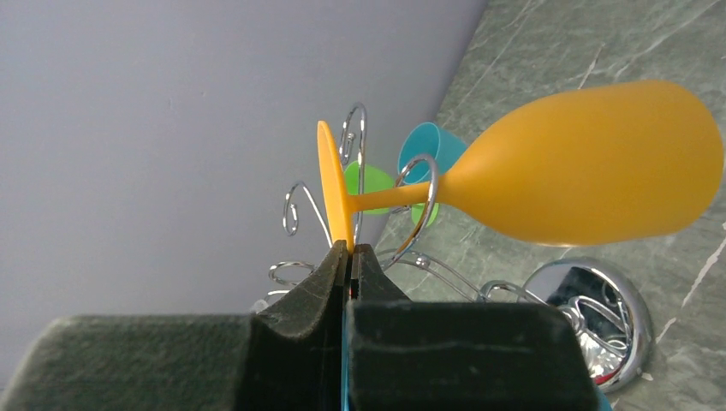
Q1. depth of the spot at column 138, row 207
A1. about 24.2 inches

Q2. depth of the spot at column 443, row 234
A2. about 25.6 inches

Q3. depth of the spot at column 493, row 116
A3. about 24.3 inches

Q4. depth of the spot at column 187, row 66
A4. about 22.5 inches

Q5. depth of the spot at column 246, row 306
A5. about 30.1 inches

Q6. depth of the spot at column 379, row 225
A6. about 32.3 inches

